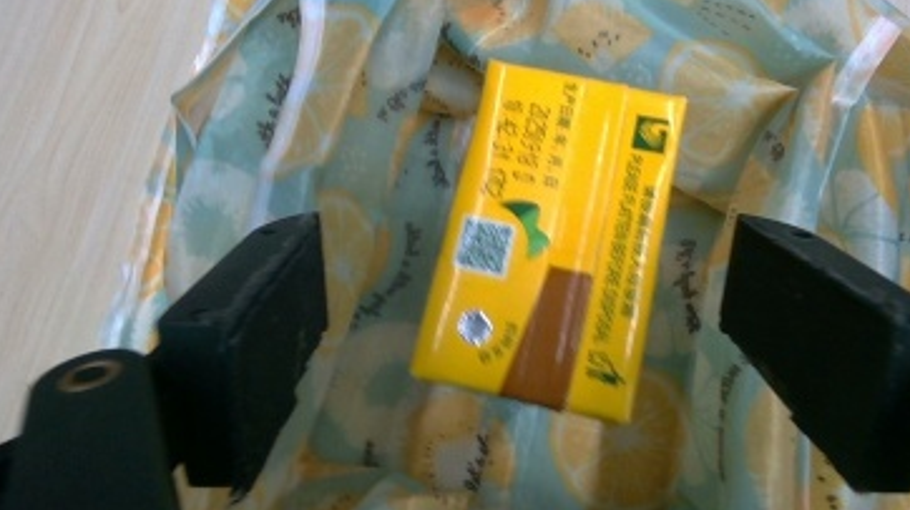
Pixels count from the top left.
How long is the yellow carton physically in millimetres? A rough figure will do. 61 millimeters
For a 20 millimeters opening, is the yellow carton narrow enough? nope
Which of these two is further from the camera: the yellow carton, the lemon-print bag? the lemon-print bag
